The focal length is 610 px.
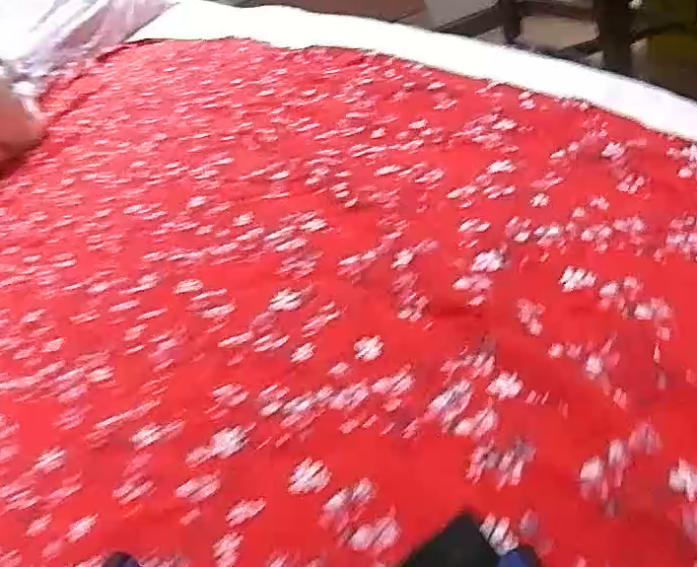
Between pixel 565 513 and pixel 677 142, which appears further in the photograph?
pixel 677 142

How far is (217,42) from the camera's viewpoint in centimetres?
75.8

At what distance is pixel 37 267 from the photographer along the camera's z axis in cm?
39.9

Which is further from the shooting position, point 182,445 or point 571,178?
point 571,178

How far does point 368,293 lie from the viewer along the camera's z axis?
0.242m

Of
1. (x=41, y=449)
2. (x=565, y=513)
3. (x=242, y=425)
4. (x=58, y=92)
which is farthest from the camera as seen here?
(x=58, y=92)

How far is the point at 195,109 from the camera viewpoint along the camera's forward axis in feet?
1.759

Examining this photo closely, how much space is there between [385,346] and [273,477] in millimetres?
62

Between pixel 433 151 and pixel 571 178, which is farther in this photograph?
pixel 433 151

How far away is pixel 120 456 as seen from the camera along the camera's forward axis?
0.220m

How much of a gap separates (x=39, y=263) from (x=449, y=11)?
1.595m

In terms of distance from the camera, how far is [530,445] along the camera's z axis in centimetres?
16.5

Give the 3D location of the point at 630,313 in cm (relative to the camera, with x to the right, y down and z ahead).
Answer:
(9.4, 0.7, 18.9)

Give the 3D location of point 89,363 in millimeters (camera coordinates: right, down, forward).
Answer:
(-128, 36, 279)

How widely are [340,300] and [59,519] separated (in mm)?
143

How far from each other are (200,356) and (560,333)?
0.478 feet

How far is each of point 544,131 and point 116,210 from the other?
0.295m

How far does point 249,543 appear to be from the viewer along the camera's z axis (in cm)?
17.1

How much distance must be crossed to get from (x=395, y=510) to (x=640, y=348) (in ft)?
0.303

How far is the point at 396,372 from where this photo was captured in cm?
20.5

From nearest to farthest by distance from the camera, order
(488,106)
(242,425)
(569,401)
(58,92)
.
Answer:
(569,401)
(242,425)
(488,106)
(58,92)

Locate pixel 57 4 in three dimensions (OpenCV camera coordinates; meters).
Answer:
(-0.535, -0.562, 0.984)

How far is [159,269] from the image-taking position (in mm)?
323
